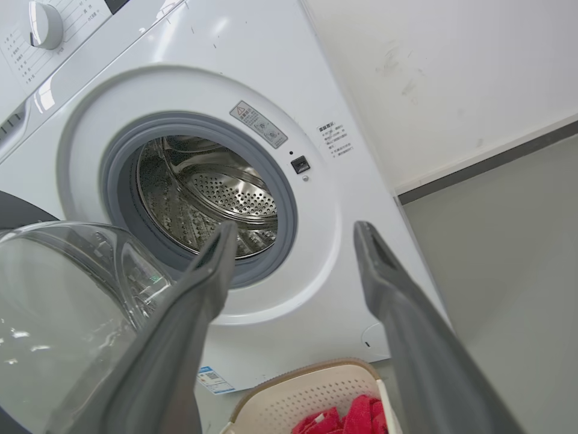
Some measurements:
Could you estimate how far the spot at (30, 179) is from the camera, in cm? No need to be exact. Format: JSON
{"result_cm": 50}
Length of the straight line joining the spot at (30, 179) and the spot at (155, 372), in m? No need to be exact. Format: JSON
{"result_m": 0.61}
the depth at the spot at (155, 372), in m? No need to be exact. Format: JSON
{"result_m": 0.06}
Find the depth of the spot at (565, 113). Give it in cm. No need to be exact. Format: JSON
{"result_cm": 86}
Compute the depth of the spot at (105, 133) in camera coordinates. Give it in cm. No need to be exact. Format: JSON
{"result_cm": 45}
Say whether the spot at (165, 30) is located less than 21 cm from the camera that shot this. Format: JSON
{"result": false}
